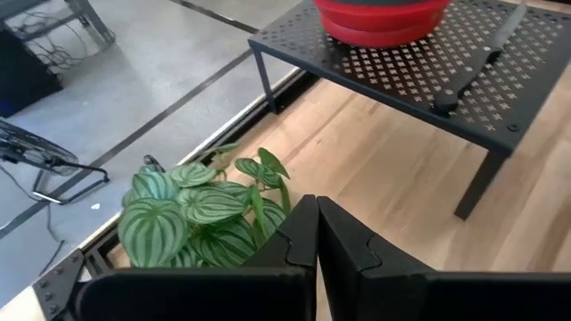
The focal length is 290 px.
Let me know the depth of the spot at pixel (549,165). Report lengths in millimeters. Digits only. 357
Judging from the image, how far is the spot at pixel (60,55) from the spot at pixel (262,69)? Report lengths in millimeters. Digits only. 2809
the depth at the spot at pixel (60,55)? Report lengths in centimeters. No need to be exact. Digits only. 238
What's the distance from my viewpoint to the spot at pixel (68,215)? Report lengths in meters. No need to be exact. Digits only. 1.51
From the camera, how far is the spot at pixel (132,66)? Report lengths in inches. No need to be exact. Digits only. 91
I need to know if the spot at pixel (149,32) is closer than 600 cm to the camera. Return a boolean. True
